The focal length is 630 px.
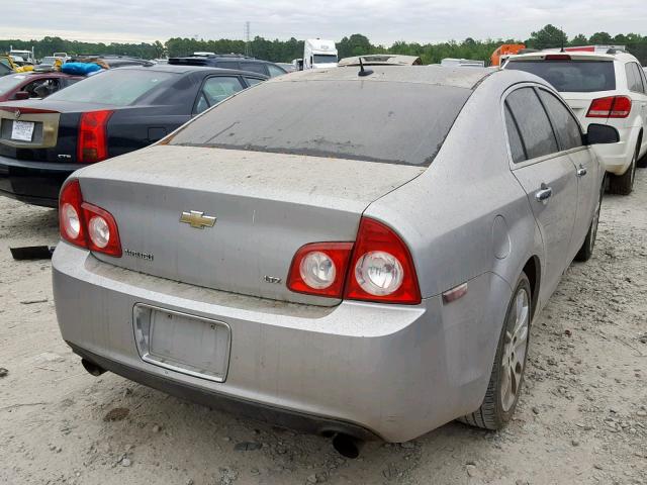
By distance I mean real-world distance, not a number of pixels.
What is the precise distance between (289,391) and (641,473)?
152cm

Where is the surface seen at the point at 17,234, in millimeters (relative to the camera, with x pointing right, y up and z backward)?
(-2861, 71, -5906)

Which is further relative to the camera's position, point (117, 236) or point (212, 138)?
point (212, 138)

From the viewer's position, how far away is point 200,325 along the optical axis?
7.07 ft

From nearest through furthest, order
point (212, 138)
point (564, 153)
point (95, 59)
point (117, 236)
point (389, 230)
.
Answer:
1. point (389, 230)
2. point (117, 236)
3. point (212, 138)
4. point (564, 153)
5. point (95, 59)

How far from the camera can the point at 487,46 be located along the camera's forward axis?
66.7 m

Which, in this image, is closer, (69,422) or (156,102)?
(69,422)

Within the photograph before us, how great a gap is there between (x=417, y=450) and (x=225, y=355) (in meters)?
1.03

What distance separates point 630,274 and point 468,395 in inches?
131

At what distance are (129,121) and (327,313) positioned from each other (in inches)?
157

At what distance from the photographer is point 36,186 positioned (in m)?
5.29

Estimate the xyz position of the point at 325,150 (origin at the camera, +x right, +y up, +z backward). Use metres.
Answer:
(0.01, 0.37, -2.56)

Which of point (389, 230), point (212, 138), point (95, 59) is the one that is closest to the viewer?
point (389, 230)

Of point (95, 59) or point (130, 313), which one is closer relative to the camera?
point (130, 313)

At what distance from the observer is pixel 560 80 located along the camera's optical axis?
7414 mm

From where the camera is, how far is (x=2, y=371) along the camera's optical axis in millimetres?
3266

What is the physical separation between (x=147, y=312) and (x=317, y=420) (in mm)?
736

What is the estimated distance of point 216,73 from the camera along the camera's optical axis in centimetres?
656

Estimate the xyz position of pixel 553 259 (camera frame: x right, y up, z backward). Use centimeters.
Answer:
(120, -9, -328)

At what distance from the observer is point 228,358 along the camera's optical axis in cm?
210

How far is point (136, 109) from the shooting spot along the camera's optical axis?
18.1 ft

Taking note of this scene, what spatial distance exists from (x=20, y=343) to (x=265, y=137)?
2.00 meters

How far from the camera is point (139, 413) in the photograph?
2.89 metres
